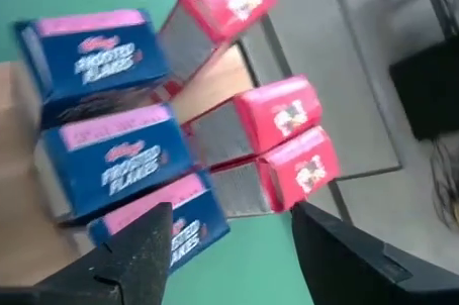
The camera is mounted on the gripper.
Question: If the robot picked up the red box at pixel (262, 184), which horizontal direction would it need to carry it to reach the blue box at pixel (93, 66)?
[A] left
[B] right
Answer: A

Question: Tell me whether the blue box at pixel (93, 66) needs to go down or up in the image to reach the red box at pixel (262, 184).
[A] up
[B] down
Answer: B

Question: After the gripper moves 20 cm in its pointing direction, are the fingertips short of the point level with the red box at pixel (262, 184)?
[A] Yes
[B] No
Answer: B

